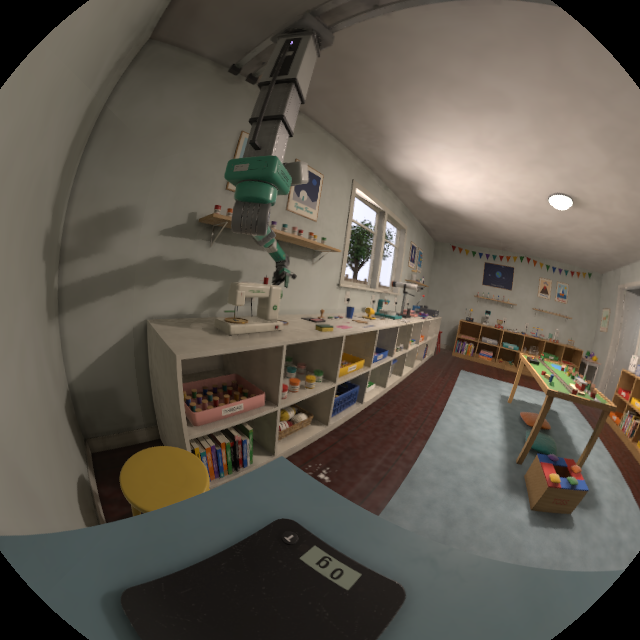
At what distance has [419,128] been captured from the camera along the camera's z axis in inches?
53.42

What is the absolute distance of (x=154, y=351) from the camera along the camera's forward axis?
902 mm

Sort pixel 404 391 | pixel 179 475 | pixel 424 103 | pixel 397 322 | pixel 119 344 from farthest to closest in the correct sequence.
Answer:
1. pixel 404 391
2. pixel 397 322
3. pixel 424 103
4. pixel 119 344
5. pixel 179 475

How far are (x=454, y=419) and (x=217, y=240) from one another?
2.405 m

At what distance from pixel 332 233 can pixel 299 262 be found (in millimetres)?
486

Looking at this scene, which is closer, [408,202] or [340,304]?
[340,304]

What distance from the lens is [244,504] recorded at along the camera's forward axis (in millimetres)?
227

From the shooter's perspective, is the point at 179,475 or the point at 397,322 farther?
the point at 397,322

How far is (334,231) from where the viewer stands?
2.051 metres

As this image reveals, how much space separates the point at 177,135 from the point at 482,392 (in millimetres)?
3870

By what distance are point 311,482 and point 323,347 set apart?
1239 mm

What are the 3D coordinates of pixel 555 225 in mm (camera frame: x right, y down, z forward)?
(3222, -1293, 1915)

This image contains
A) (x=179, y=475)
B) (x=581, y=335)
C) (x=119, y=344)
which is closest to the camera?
(x=179, y=475)

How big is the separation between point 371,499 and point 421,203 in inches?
138.91

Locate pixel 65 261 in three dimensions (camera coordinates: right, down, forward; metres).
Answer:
(-1.155, -0.265, 0.606)

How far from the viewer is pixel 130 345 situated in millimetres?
956

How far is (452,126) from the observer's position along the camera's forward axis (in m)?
1.191

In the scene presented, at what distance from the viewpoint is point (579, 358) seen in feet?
8.503

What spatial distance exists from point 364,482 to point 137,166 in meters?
2.069

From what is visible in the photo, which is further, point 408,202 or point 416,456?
point 408,202

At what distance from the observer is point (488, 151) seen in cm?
130.5

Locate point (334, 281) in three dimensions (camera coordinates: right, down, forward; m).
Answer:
(0.136, -0.360, 2.205)

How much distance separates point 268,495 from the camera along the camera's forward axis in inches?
9.87
